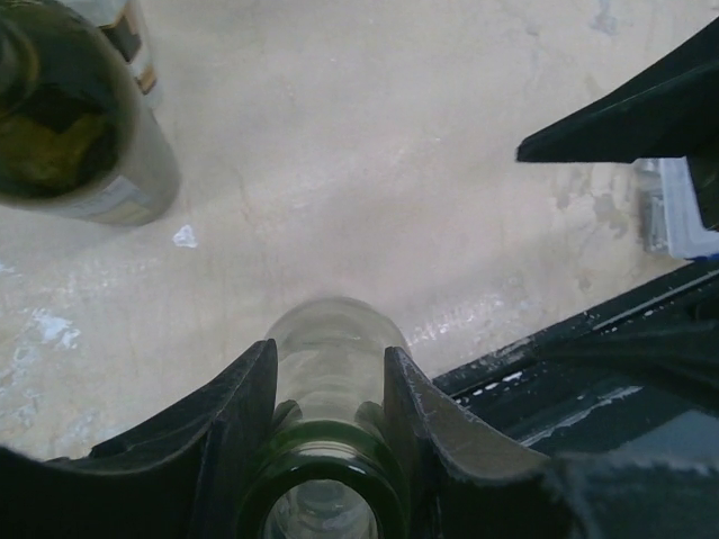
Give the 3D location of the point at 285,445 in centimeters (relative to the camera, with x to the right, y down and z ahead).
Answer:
(-1.7, 3.9, 10.7)

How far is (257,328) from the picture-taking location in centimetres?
37.7

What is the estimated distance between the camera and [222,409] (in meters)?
0.09

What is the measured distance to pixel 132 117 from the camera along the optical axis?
0.602ft

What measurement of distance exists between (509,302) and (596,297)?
95 mm

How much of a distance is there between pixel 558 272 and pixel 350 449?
39.1 cm

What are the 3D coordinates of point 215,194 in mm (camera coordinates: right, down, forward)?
(-108, -57, 363)

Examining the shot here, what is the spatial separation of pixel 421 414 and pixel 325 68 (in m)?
0.35

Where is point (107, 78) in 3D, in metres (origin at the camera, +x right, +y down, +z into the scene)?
(-0.088, -0.067, 0.167)

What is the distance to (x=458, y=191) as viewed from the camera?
0.42 m

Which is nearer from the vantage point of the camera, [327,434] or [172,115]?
[327,434]

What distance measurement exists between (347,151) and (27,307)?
0.846 ft

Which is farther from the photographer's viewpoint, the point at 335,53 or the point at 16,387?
the point at 335,53

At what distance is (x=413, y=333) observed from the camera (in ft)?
1.35

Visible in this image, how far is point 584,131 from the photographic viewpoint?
0.664 ft

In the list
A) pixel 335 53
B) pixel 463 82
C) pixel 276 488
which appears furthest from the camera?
pixel 463 82

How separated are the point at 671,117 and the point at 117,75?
0.21 m

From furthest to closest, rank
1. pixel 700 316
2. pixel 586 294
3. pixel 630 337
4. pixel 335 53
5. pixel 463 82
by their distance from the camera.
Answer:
pixel 700 316 > pixel 586 294 > pixel 463 82 > pixel 335 53 > pixel 630 337

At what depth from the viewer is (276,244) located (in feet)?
1.24

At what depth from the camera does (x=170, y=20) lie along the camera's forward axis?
1.143 feet

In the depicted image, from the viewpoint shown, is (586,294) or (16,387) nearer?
(16,387)

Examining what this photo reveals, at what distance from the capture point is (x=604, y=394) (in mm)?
461

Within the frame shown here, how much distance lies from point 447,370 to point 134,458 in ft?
1.25
